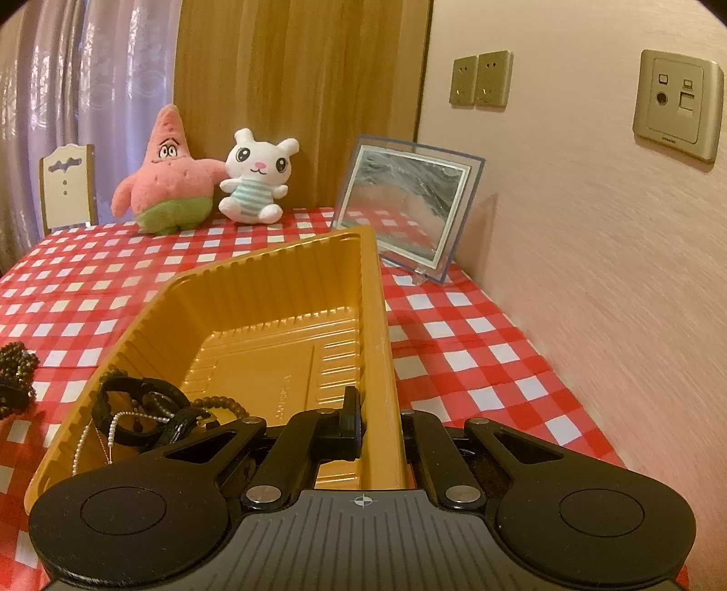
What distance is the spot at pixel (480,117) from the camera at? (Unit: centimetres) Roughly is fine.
42 cm
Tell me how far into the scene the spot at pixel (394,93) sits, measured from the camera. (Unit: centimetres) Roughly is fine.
58 cm
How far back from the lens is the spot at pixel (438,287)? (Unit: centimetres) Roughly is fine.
44 cm
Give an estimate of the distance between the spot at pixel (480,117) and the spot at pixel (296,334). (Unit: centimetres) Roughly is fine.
41 cm
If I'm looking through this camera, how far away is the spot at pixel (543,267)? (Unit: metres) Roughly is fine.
0.33 m
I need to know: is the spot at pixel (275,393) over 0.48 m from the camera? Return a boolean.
false
